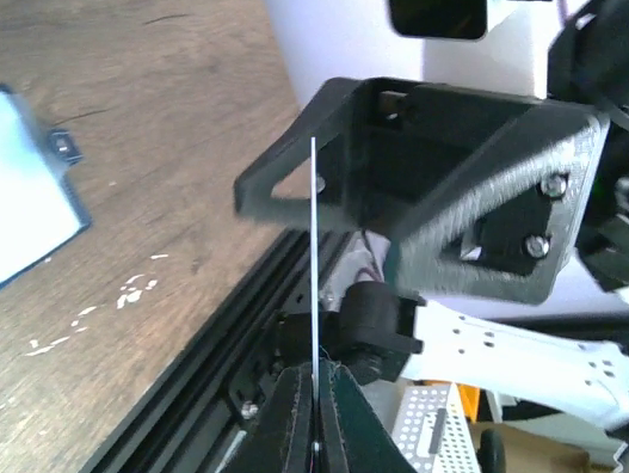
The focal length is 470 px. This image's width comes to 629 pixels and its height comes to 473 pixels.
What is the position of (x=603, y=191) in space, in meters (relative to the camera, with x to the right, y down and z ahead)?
(0.147, -0.023, 0.236)

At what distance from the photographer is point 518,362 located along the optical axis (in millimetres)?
403

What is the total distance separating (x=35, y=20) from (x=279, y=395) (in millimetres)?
343

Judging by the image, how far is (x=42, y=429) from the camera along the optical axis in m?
0.280

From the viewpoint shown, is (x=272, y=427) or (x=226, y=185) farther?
(x=226, y=185)

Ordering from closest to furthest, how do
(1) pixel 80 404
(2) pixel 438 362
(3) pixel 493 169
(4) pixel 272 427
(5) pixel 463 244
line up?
(4) pixel 272 427
(3) pixel 493 169
(5) pixel 463 244
(1) pixel 80 404
(2) pixel 438 362

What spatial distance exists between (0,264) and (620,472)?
29.54 inches

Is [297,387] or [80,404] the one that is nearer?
[297,387]

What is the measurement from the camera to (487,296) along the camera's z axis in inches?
5.81

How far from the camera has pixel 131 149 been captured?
1.214 ft

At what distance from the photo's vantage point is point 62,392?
29.4cm

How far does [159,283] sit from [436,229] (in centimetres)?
30.1

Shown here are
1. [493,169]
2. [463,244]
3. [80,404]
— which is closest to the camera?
[493,169]

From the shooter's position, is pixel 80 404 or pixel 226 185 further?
pixel 226 185

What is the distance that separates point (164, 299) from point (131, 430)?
0.098m

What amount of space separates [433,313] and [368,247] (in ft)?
1.096

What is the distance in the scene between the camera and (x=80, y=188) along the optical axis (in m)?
0.324

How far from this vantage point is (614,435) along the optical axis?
1.346 ft

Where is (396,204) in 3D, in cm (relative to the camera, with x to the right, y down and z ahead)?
(3.6, -1.4, 20.2)

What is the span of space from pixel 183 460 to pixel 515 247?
0.319 metres

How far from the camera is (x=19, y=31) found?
0.983 ft

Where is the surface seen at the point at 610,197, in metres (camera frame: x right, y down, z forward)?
(0.149, -0.019, 0.233)

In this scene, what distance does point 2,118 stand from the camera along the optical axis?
273mm
